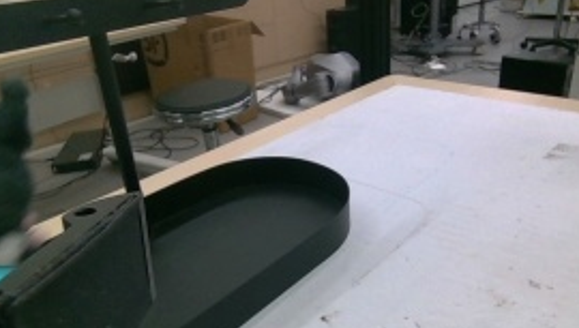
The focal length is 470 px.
> Taking the surface at [556, 80] as the reference, how far behind it is the surface at [421, 31] in depth in meters?
1.74 m
> Pick the nearer of the surface at [470, 121] and the surface at [410, 211].
The surface at [410, 211]
> How much depth separates the surface at [161, 35] from the surface at [297, 50] in meters?
0.93 m
> Not the pixel distance, the real one: how far is the surface at [421, 31] from the surface at [556, 80] in meters?
1.88 m
